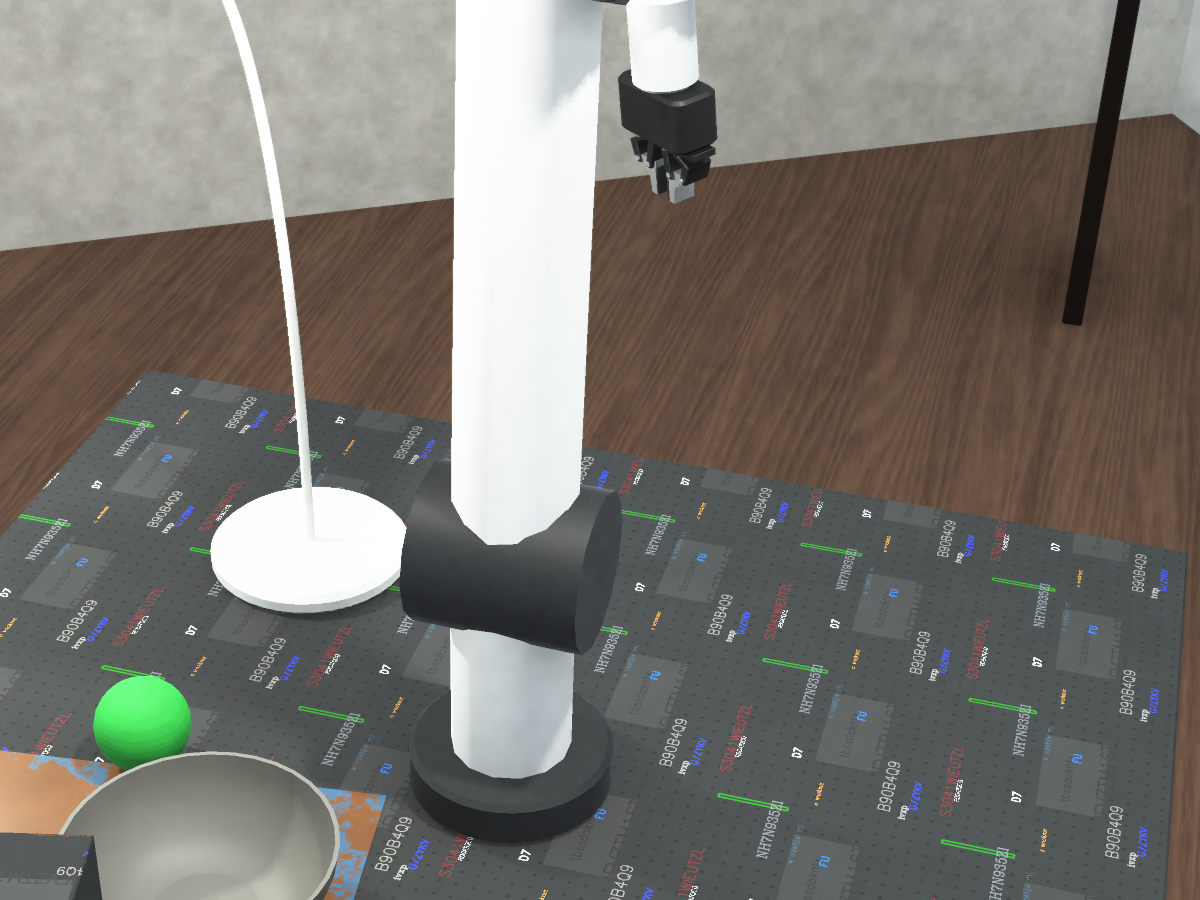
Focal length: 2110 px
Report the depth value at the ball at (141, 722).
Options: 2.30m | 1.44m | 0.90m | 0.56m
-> 1.44m
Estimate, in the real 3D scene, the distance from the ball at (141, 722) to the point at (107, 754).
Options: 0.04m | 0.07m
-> 0.04m
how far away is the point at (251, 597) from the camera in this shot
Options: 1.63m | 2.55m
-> 1.63m
